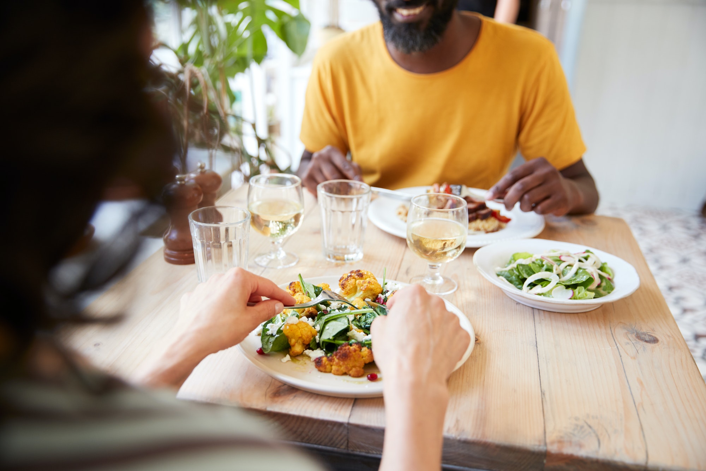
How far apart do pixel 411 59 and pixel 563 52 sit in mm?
2693

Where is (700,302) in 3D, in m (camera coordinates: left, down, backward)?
(-1.78, 0.34, -2.74)

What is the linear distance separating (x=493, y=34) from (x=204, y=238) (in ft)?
4.31

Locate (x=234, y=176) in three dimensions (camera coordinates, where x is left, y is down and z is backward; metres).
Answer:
(0.76, -0.38, -3.45)

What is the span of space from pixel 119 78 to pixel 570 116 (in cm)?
170

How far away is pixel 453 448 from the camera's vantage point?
26.8 inches

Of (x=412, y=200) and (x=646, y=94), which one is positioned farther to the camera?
(x=646, y=94)

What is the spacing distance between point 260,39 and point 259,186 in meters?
1.65

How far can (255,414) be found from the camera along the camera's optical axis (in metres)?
0.73

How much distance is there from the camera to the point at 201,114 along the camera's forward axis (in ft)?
5.63

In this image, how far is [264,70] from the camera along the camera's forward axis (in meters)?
4.21

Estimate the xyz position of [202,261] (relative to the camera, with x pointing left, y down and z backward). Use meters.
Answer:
(0.30, 0.05, -1.07)

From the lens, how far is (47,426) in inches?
13.4

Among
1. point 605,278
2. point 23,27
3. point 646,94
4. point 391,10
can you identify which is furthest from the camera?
point 646,94

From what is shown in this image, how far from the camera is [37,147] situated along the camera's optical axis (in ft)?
1.12

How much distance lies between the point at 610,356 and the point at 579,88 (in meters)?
3.67

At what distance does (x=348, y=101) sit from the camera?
6.37 ft

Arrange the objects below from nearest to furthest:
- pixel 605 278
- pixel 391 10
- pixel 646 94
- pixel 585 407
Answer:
pixel 585 407 → pixel 605 278 → pixel 391 10 → pixel 646 94

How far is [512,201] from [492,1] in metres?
2.22

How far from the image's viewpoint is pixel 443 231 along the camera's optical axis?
3.47 feet

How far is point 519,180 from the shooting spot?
4.53 feet

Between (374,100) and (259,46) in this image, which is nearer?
(374,100)
